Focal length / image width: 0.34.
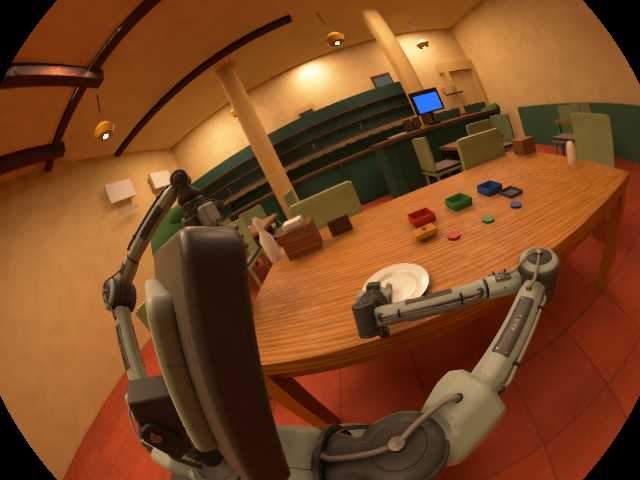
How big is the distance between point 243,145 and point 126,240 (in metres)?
3.865

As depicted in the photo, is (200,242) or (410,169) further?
(410,169)

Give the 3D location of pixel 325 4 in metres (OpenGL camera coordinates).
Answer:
(0.097, 4.139, -2.117)

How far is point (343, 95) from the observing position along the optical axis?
4663 mm

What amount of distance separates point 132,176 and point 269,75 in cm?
432.9

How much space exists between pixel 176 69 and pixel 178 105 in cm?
136.3

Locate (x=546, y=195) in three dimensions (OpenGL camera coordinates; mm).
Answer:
(1017, 200, -559)

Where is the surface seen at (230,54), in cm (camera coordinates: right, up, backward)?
(-168.5, 349.3, -271.4)

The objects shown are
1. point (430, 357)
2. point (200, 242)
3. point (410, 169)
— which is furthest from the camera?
point (410, 169)

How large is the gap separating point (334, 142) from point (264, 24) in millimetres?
3096

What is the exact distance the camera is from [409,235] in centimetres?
88.8

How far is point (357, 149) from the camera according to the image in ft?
16.820

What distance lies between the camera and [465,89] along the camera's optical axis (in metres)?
4.177

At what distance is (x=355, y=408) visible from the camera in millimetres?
955

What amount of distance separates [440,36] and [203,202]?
774.9cm

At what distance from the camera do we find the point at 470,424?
106 millimetres

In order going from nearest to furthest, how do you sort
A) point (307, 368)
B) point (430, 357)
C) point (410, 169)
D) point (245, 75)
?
point (307, 368) → point (430, 357) → point (410, 169) → point (245, 75)

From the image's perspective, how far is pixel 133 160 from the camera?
375.6 centimetres

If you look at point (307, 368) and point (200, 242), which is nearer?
point (200, 242)

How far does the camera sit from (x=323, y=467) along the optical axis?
0.121 metres

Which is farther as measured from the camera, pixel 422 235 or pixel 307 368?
pixel 422 235

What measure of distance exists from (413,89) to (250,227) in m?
3.970

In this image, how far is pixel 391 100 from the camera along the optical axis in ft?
13.754
